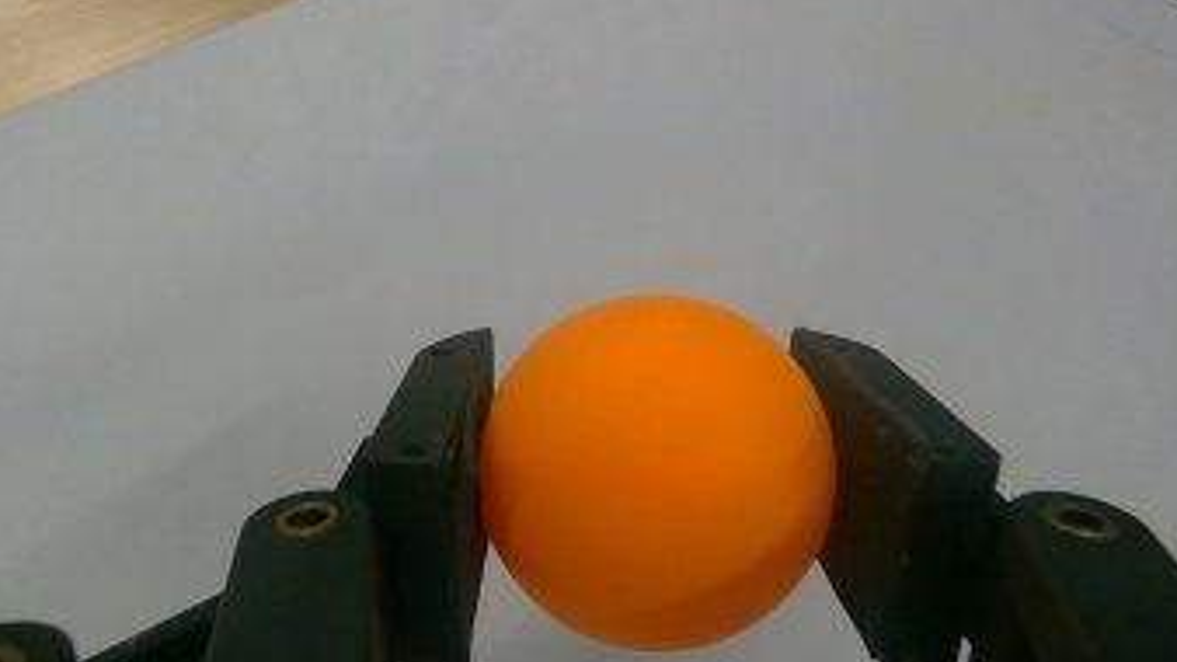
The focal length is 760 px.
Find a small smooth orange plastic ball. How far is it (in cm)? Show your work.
Pixel: (659, 454)
Endpoints: (482, 473), (833, 473)
Size in pixels = 833 - 482 = 351 px
Physical size ≈ 4.0 cm
Distance = focal length × physical size / size in pixels = 760 × 4.0 / 351 = 8.7 cm
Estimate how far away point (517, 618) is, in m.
0.148
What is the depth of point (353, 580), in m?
0.064
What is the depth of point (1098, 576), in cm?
6.3
